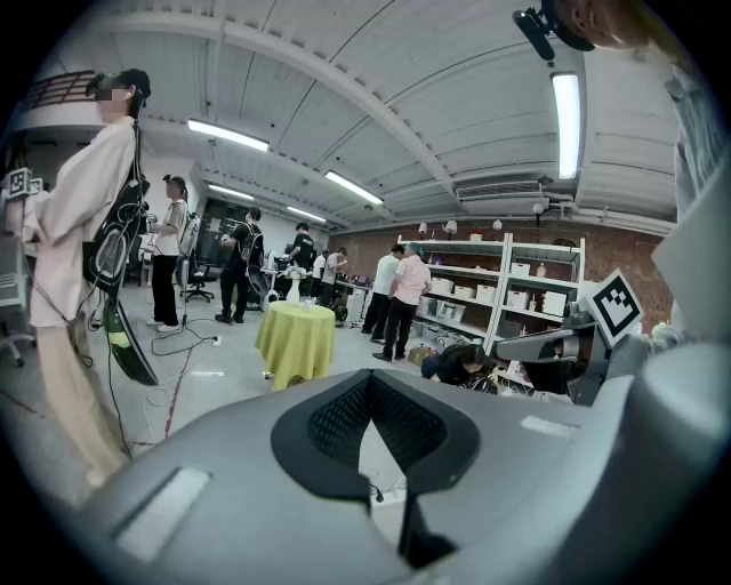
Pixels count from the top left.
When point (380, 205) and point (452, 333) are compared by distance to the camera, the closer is point (452, 333).
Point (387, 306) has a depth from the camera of 2.77 m.
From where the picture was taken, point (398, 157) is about 2.23 m away.
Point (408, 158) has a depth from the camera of 2.20 m.
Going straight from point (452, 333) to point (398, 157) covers 2.79 m.
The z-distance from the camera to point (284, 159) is 2.51 m.
